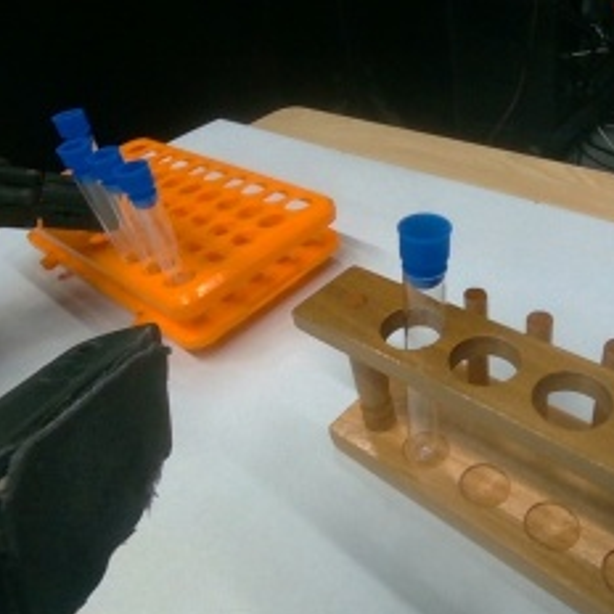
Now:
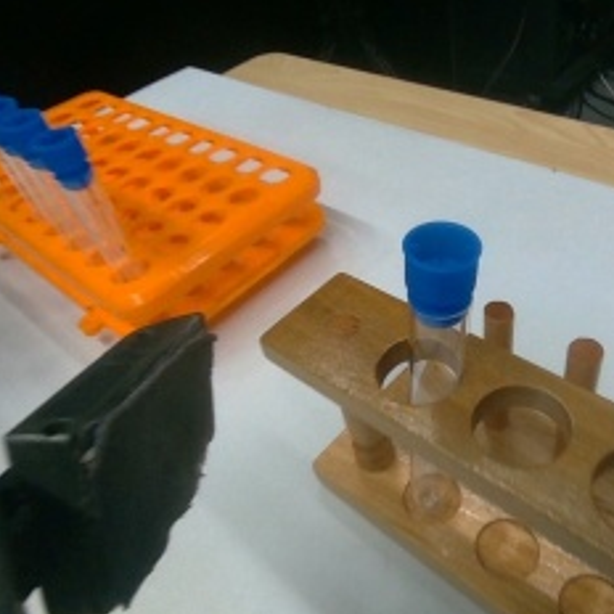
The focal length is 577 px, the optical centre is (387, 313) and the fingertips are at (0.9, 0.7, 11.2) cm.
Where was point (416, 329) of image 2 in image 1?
[408, 301]
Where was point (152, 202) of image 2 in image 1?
[192, 227]
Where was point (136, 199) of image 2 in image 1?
[179, 225]
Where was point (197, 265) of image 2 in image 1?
[231, 276]
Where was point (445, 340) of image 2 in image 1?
[431, 307]
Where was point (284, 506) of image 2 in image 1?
[304, 463]
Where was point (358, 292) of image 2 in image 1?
[366, 278]
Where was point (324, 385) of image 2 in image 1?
[341, 341]
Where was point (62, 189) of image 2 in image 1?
[133, 208]
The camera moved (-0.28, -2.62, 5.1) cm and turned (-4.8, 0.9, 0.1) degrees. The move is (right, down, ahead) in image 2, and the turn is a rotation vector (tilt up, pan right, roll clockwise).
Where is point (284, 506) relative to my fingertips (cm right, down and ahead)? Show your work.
Same point in image 1: (304, 463)
Lens distortion: small
Without the rotation = (304, 463) rotated by (4.8, -0.9, -0.1) degrees = (297, 413)
Shift in y = 413 - 506 = -93 px
Pixels from centre = 413 - 313 = 100 px
Depth = (focal length * move down - pixels from centre * move ahead) / shift = (577 * (-2.62) - 100 * 5.1) / (-93) = (-1511.74 - 510) / (-93) = -2021.74 / (-93) = 21.7 cm
Right of the camera = (x - centre x) * depth / focal length = (284 - 387) * 21.7 / 577 = -3.9 cm
Down from the camera = (y - centre y) * depth / focal length = (506 - 313) * 21.7 / 577 = 7.3 cm
From the fingertips = (right, down, depth) - fingertips = (-3.9, 7.3, 21.7) - (0.9, 0.7, 11.2) = (-4.8, 6.6, 10.5) cm
Between the fingers? no
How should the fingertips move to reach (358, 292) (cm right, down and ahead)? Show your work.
Same point in image 1: (366, 278)
Lens distortion: small
Without the rotation = (366, 278) rotated by (4.8, -0.9, -0.1) degrees = (357, 229)
Shift in y = 229 - 292 = -63 px
Pixels from centre = 229 - 313 = -84 px
Depth = (focal length * move down - pixels from centre * move ahead) / shift = (577 * (-2.62) - (-84) * 5.1) / (-63) = (-1511.74 - (-428.4)) / (-63) = -1083.34 / (-63) = 17.2 cm
Right of the camera = (x - centre x) * depth / focal length = (358 - 387) * 17.2 / 577 = -0.9 cm
Down from the camera = (y - centre y) * depth / focal length = (292 - 313) * 17.2 / 577 = -0.6 cm
From the fingertips = (right, down, depth) - fingertips = (-0.9, -0.6, 17.2) - (0.9, 0.7, 11.2) = (-1.8, -1.3, 6.0) cm
Between the fingers? no
